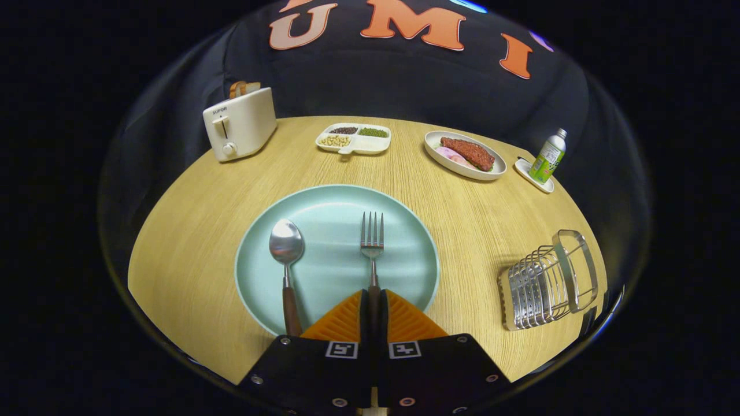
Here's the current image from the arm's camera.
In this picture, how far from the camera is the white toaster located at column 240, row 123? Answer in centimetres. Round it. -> About 26 cm
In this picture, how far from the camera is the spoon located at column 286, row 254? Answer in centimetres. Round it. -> About 18 cm
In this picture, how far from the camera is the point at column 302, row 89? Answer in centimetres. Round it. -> About 50 cm
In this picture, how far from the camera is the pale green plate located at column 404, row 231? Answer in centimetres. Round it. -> About 21 cm
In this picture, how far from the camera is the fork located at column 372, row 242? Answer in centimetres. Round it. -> About 20 cm
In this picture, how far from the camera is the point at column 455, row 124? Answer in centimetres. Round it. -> About 57 cm
